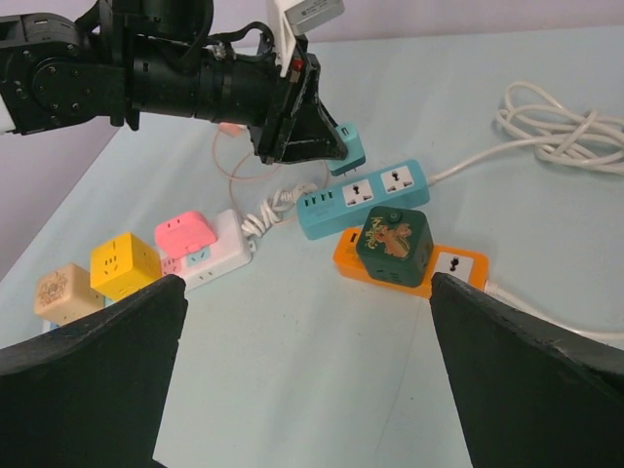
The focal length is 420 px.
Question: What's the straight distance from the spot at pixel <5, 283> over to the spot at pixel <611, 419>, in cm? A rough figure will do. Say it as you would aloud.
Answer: Eighty-four centimetres.

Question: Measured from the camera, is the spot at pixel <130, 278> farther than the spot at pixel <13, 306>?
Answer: No.

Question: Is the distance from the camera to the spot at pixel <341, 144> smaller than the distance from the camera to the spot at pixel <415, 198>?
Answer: Yes.

